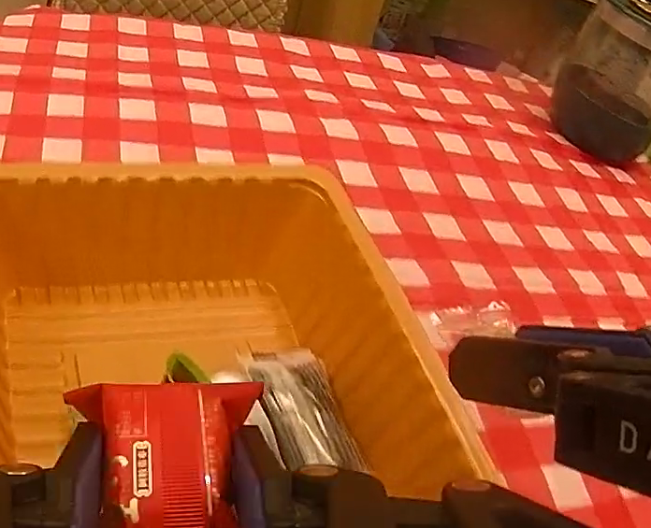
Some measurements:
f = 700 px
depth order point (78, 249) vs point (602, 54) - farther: point (602, 54)
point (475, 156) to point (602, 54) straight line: 194 millimetres
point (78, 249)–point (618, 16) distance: 567 millimetres
